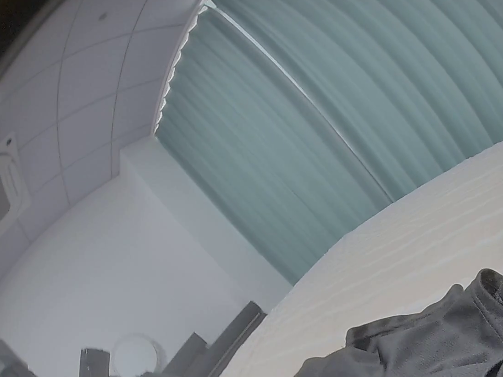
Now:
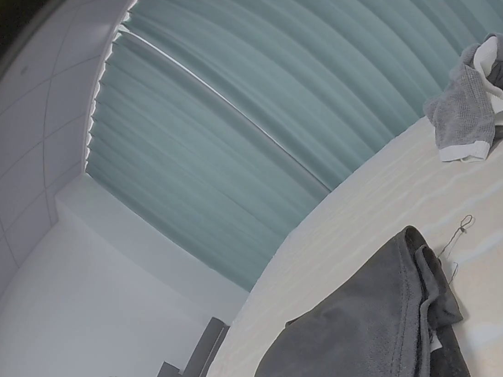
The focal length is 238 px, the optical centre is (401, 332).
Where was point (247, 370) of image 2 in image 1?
[282, 366]
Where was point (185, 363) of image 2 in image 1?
[214, 339]
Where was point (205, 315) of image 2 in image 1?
[244, 298]
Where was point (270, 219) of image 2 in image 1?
[327, 218]
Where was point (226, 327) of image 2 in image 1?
[262, 314]
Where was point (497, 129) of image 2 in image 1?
out of view
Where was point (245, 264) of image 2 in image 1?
[294, 258]
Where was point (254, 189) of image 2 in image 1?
[318, 186]
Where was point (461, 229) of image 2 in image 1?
out of view
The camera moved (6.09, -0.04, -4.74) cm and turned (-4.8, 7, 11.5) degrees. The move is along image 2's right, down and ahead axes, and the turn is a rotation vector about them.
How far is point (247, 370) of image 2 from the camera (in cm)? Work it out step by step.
Same point in image 1: (282, 366)
Lens distortion: too large to triangulate
Depth by eye ≈ 44.5 cm
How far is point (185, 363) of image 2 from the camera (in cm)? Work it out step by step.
Same point in image 1: (214, 339)
Lens distortion: too large to triangulate
Depth by eye ≈ 180.0 cm
